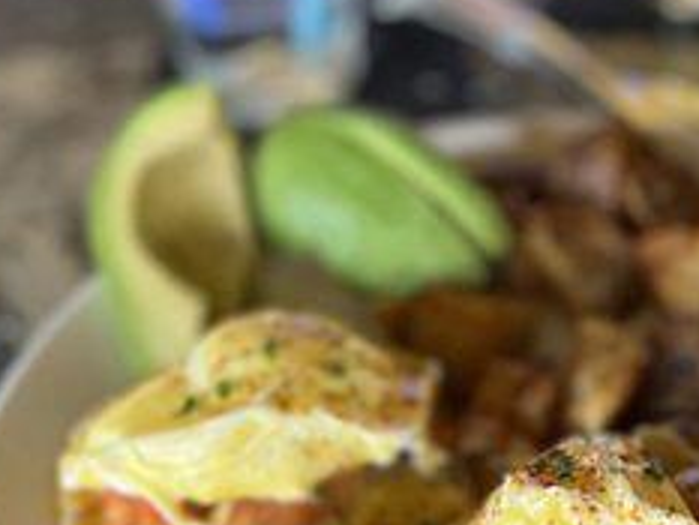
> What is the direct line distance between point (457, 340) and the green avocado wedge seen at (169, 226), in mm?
Approximately 87 millimeters
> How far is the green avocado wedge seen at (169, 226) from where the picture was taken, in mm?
Approximately 593 millimeters
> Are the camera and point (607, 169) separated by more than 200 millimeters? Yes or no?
Yes
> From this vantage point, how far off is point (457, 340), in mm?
Approximately 563 millimeters
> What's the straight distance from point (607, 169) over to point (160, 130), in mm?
Approximately 114 millimeters
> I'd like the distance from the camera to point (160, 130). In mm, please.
Approximately 578 millimeters
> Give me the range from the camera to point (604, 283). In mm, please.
Approximately 580 millimeters
